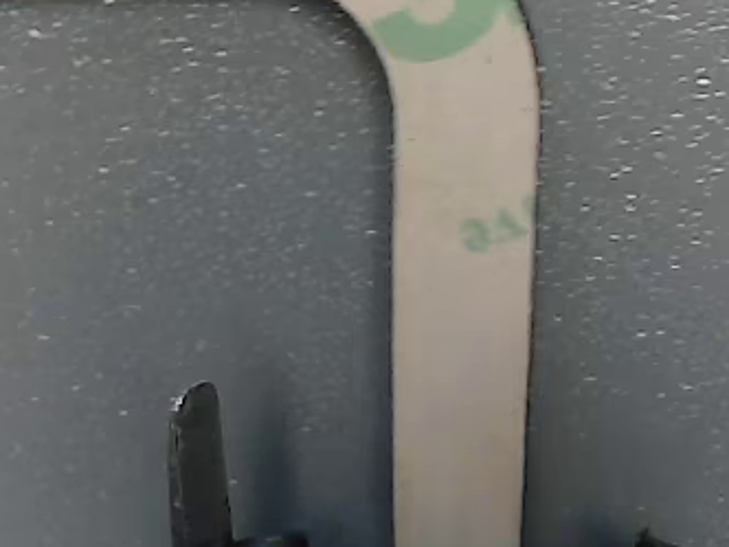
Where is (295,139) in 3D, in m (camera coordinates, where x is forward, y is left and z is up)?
(0.119, 0.005, 0.011)

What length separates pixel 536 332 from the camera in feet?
0.40

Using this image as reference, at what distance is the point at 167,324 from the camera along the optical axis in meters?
0.13

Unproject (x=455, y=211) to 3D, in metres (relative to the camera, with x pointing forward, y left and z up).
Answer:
(0.116, -0.007, 0.005)

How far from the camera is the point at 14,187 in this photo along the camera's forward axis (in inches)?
4.86

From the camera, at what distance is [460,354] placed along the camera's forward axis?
12.1 centimetres

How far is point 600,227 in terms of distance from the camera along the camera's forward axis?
0.392 ft

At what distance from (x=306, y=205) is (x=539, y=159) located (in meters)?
0.02

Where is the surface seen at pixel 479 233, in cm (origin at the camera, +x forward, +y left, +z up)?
(11.7, -0.9, 0.3)

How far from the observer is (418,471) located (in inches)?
4.93

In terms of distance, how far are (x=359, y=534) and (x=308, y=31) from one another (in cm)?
4.4

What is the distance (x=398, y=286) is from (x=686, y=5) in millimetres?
31

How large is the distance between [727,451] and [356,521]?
3.2 cm

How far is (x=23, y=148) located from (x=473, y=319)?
0.04m

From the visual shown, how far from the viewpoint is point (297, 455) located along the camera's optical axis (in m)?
0.13

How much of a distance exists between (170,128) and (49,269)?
0.02 m

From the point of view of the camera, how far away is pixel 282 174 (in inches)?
4.75

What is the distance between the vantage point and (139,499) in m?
0.13
